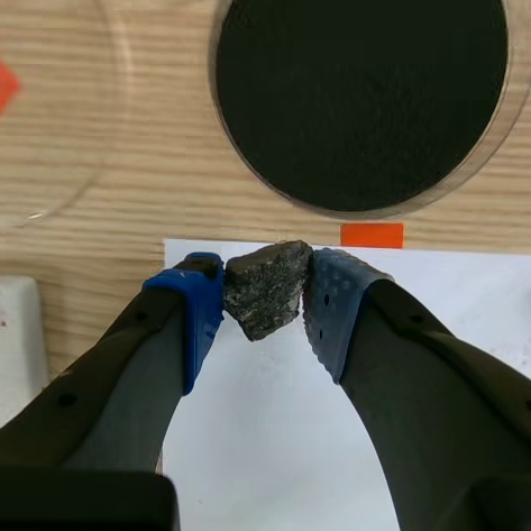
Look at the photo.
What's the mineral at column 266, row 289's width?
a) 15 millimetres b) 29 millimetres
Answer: b
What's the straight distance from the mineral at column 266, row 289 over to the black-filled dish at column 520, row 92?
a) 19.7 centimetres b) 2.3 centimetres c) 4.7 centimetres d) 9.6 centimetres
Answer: d
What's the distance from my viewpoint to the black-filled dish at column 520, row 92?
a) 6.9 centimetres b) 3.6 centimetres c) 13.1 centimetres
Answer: c
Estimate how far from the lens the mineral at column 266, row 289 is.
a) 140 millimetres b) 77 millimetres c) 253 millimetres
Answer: a
